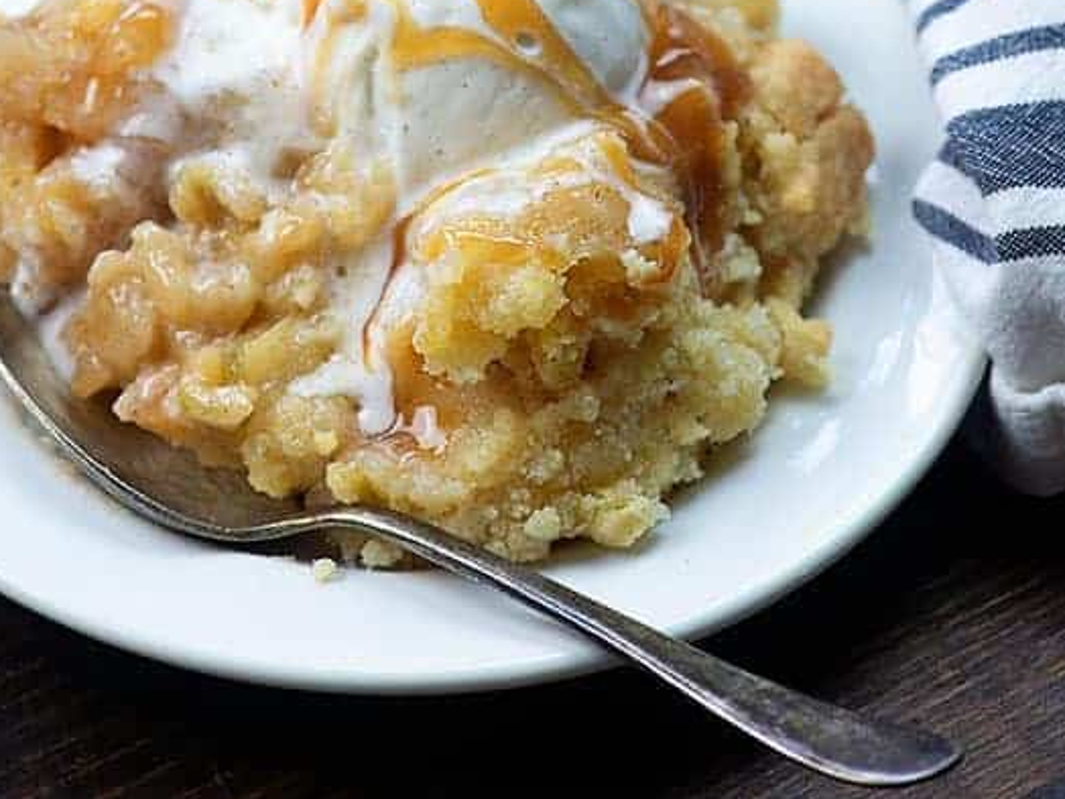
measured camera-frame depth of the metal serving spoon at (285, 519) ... 0.51 m
